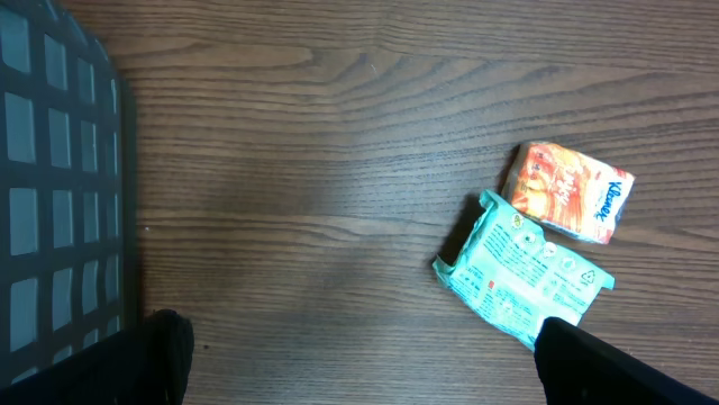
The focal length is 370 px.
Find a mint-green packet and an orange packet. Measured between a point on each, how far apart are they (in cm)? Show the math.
Mint-green packet: pixel (520, 279), depth ≈ 25.0 cm
Orange packet: pixel (565, 189), depth ≈ 24.9 cm
Gap in the image plane ≈ 6.9 cm
Depth gap = 25.0 − 24.9 = 0.1 cm
Distance = √(gap in the image plane² + depth gap²) = √(6.9² + 0.1²) = 6.9 cm
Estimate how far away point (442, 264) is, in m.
0.252
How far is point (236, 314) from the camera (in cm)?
26.4
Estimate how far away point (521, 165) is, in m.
0.254
